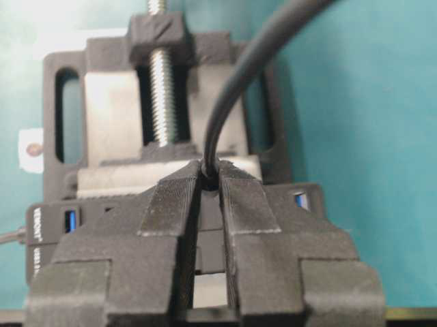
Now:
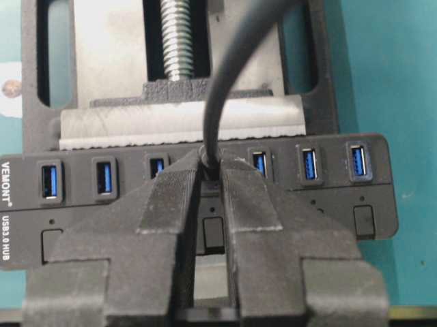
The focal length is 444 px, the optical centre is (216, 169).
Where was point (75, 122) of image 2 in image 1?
[89, 177]
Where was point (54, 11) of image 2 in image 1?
[67, 90]
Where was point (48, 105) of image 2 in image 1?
[63, 162]
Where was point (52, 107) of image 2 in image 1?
[66, 163]
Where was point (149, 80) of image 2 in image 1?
[144, 145]
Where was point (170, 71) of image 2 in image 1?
[159, 139]
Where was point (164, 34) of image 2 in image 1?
[154, 111]
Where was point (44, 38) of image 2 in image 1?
[59, 110]
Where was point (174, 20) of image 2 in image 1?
[162, 99]
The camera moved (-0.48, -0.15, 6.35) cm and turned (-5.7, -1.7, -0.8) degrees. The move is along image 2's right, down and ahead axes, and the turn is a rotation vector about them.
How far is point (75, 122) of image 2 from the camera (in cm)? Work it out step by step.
Same point in image 1: (89, 177)
Lens distortion: small
Without the rotation = (89, 177) rotated by (5.7, 1.7, 0.8) degrees = (103, 131)
Shift in x = 103 - 75 = 28 px
Pixels from centre = 103 - 216 = -113 px
Depth = (focal length * move right - pixels from centre * move ahead) / shift = (444 * (-0.48) - (-113) * 6.35) / 28 = (-213.12 - (-717.55)) / 28 = 504.43 / 28 = 18.0 cm
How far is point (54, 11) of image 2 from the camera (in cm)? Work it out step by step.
Same point in image 1: (67, 90)
Lens distortion: small
Without the rotation = (67, 90) rotated by (5.7, 1.7, 0.8) degrees = (80, 42)
Shift in y = 42 - 11 = 31 px
Pixels from centre = 42 - 169 = -127 px
Depth = (focal length * move down - pixels from centre * move ahead) / shift = (444 * (-0.15) - (-127) * 6.35) / 31 = (-66.6 - (-806.45)) / 31 = 739.85 / 31 = 23.9 cm
